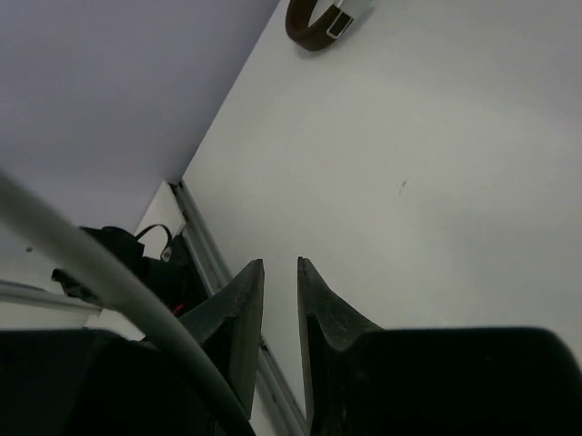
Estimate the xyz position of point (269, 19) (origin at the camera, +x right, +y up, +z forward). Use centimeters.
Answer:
(-3.8, 33.4, 59.2)

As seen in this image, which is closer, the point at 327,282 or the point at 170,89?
the point at 327,282

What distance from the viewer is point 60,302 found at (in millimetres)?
681

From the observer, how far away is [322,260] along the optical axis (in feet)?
1.037

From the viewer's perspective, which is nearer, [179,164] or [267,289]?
[267,289]

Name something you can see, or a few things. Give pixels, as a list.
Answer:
- grey cable strand [91, 272]

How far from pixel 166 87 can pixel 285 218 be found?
0.401 metres

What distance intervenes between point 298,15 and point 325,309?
46.9 cm

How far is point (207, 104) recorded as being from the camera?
667 millimetres

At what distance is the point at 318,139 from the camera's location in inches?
14.86

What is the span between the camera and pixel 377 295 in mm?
262

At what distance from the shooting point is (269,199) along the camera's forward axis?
411 millimetres

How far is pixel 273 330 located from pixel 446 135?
0.731 feet

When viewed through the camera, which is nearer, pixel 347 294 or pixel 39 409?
pixel 39 409

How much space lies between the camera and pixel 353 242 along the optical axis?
0.296 metres

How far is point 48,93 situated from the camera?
1.838ft

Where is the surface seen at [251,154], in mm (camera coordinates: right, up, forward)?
(-55, 87, 478)

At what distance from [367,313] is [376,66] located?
0.764 ft
